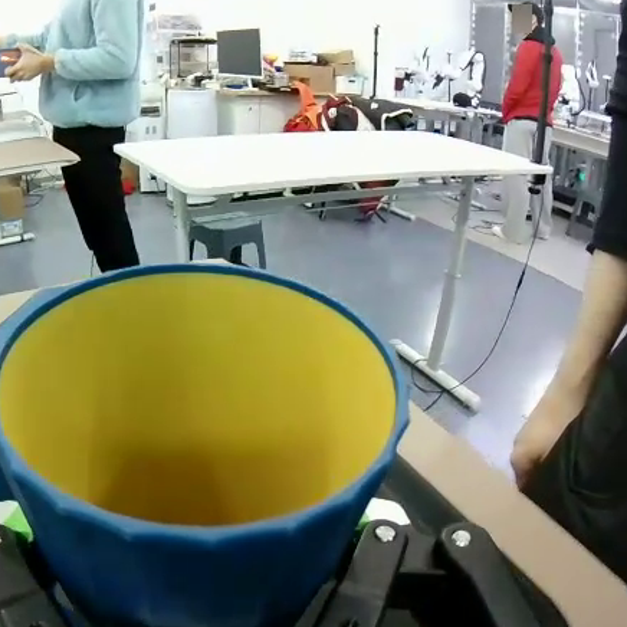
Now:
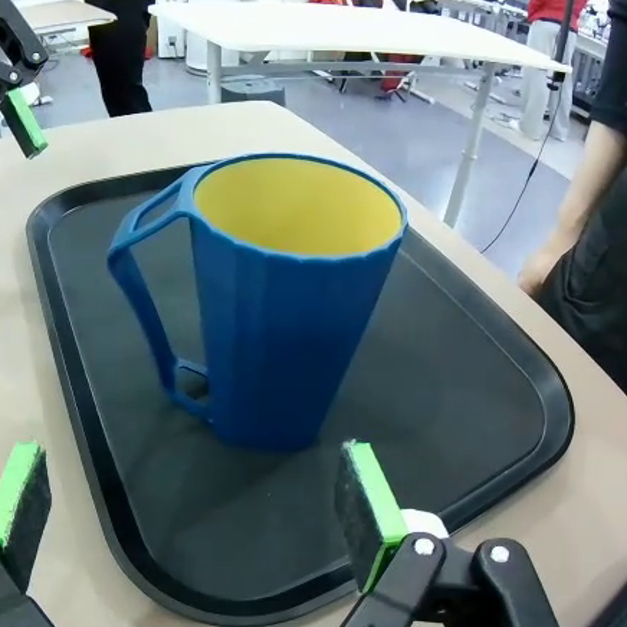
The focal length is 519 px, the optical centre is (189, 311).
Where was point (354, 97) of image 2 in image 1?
[333, 222]
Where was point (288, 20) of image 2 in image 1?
[256, 155]
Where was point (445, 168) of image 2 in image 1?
[429, 290]
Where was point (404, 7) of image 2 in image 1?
[379, 125]
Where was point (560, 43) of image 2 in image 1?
[538, 144]
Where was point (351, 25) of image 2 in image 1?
[322, 154]
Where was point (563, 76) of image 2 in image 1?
[543, 178]
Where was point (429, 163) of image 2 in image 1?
[413, 284]
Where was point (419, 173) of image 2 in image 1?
[402, 296]
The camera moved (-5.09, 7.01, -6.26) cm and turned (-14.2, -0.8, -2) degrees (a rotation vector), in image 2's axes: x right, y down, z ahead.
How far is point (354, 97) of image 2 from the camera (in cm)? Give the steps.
Match in image 1: (333, 222)
Lens distortion: too large to triangulate
Depth by eye ≈ 328.5 cm
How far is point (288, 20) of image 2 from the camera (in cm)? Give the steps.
Match in image 1: (256, 155)
Lens distortion: too large to triangulate
Depth by eye ≈ 111.4 cm
